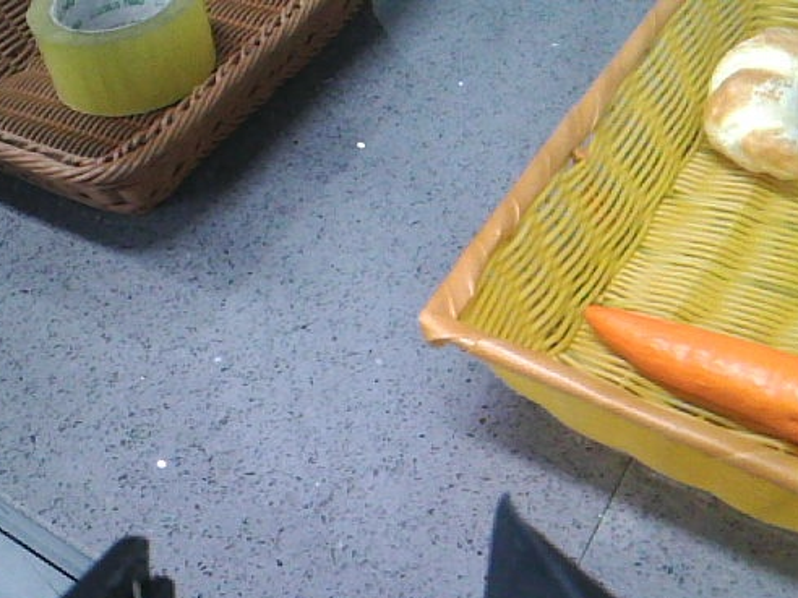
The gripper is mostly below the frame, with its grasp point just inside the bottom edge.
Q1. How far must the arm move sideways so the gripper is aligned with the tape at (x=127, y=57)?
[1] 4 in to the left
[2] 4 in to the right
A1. 1

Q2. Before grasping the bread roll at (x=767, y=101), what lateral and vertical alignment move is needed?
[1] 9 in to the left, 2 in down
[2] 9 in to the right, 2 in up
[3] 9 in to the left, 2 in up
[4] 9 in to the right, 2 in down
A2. 2

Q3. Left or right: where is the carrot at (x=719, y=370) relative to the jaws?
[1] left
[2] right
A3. 2

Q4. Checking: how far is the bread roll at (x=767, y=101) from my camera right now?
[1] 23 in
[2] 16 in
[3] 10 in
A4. 2

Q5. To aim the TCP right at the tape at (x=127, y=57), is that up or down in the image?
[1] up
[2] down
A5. 1

